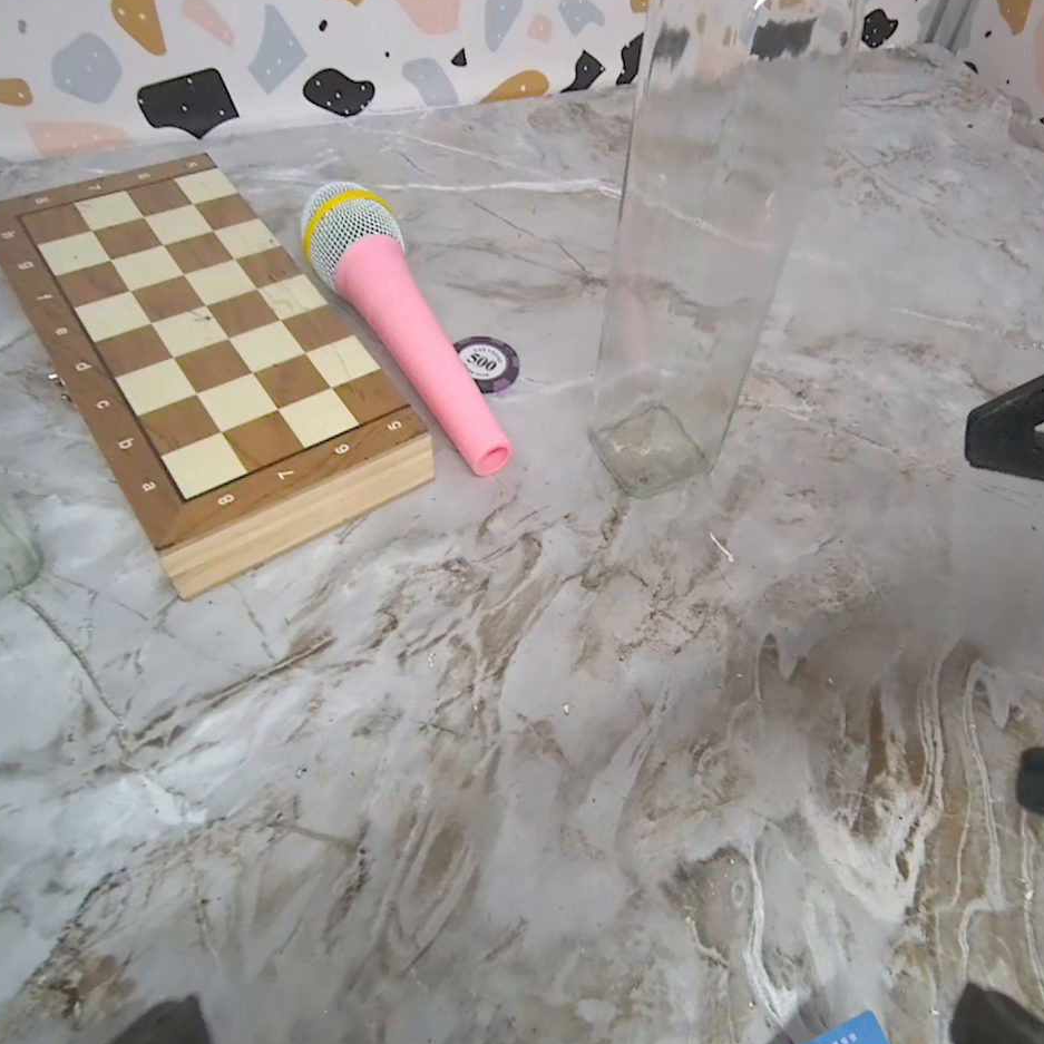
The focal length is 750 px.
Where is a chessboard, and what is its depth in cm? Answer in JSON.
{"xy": [257, 431], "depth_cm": 32.0}
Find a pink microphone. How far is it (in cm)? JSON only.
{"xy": [354, 236], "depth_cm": 37.3}
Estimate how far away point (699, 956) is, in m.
0.262
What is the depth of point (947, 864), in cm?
28.9
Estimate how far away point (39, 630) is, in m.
0.297
